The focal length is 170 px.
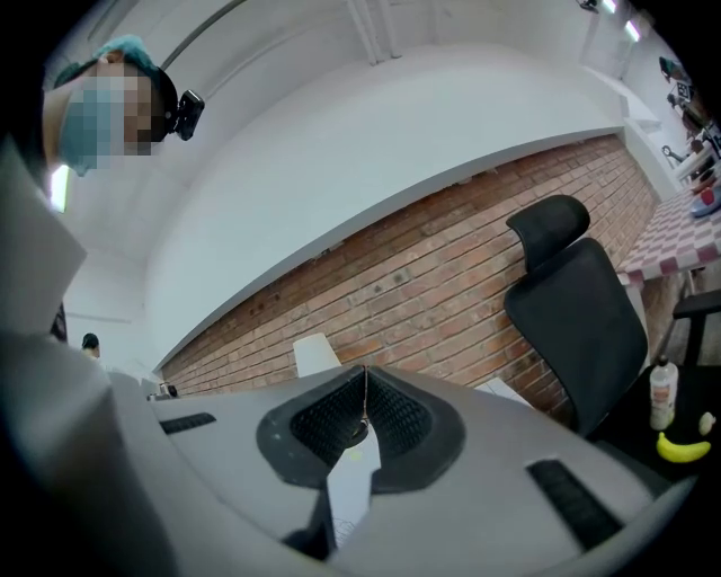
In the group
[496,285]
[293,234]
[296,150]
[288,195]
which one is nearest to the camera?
[496,285]

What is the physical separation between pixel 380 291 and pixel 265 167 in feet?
2.987

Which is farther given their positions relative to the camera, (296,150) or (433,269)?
(296,150)

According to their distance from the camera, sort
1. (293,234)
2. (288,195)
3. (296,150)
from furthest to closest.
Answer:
(296,150)
(288,195)
(293,234)

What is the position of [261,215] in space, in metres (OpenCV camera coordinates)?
(-0.474, -0.314, 0.679)

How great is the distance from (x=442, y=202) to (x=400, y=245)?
9.78 inches

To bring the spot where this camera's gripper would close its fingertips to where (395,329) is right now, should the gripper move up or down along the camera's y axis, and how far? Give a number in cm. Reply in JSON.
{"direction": "down", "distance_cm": 10.6}

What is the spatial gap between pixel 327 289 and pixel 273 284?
30.8 centimetres

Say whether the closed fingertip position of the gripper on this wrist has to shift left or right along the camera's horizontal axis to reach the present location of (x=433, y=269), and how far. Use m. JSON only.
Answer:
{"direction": "right", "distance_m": 0.246}

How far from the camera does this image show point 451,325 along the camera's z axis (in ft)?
1.753

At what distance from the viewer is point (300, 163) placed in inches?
26.51

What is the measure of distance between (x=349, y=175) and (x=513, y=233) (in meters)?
0.659

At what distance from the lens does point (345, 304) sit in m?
0.652

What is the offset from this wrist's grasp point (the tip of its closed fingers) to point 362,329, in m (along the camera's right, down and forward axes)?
(-0.006, 0.113, 0.510)

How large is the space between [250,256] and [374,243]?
538mm

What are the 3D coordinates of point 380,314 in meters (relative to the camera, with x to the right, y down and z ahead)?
(0.052, 0.110, 0.608)

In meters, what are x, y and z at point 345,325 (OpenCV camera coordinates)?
(-0.078, 0.155, 0.638)

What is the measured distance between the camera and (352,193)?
562 mm

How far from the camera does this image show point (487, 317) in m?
0.502

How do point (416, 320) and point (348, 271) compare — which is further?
point (348, 271)

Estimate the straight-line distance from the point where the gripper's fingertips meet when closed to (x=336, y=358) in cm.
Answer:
48.2

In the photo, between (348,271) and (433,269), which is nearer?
(433,269)

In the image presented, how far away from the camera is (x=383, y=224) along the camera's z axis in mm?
659

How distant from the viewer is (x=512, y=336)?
46.5 centimetres

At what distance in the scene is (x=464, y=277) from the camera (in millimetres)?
545

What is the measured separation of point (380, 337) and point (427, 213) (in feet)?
1.656

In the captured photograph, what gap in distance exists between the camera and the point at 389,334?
58.7 centimetres
